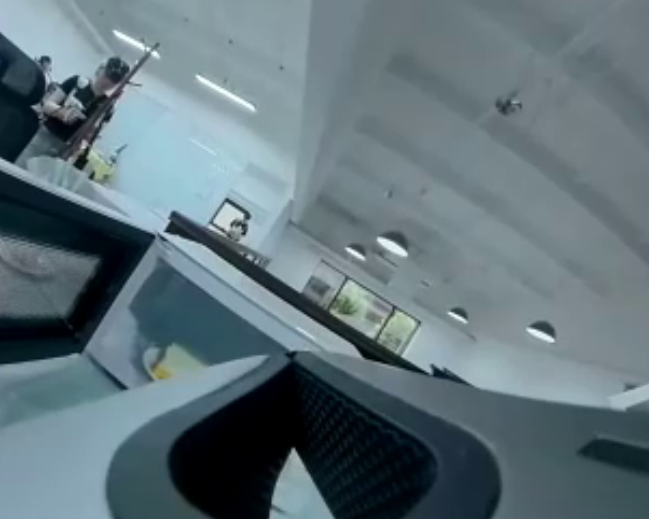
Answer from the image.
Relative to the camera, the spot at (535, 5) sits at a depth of 1.82 m.
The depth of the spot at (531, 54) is 2.24 m.
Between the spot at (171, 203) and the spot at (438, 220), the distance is 4.49 m.
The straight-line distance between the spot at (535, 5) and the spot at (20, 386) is 3.26 m.
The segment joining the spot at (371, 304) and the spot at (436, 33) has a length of 4.95 m.
